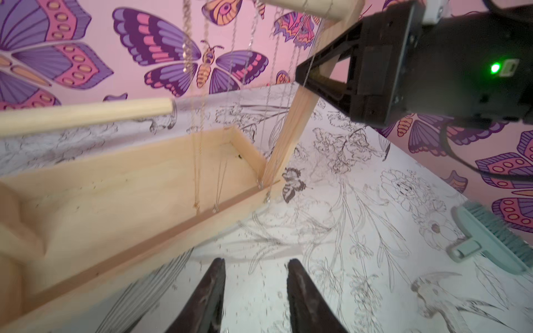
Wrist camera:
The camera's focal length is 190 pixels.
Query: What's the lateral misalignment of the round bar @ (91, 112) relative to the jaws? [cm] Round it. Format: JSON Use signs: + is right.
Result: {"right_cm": -13}
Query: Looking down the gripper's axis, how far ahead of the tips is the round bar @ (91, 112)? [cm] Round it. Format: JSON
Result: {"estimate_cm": 8}
